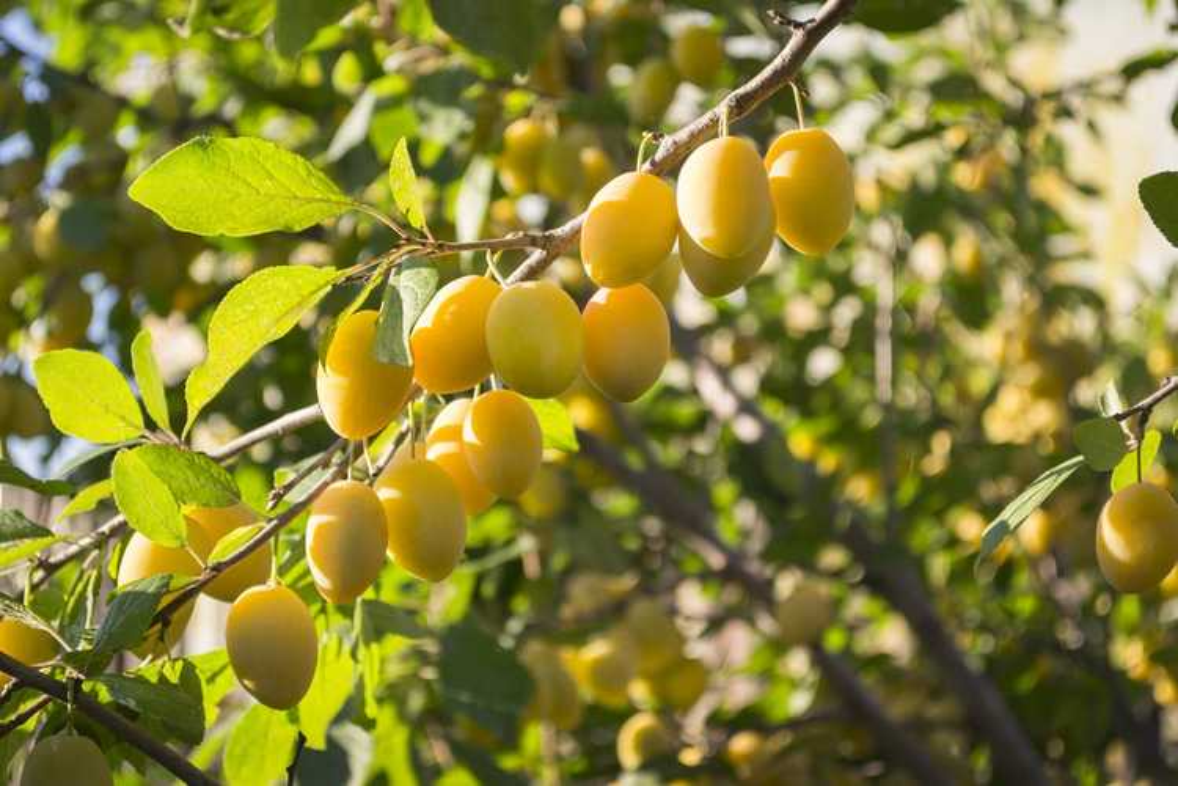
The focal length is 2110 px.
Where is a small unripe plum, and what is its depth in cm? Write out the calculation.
Position in the image: (360, 381)
Edge pixels: (355, 313), (363, 437)
Span in the image = √((363 - 355)² + (437 - 313)²) = 124 px
Actual span ≈ 3.1 cm
Depth = focal length · actual span / span in the image = 2110 · 3.1 / 124 = 52.8 cm
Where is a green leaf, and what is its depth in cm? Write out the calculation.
Position in the image: (237, 189)
Edge pixels: (132, 183), (354, 203)
Span in the image = √((354 - 132)² + (203 - 183)²) = 223 px
Actual span ≈ 5.7 cm
Depth = focal length · actual span / span in the image = 2110 · 5.7 / 223 = 53.9 cm
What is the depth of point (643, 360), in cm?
54.0
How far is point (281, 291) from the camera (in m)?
0.535
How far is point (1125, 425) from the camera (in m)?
0.580
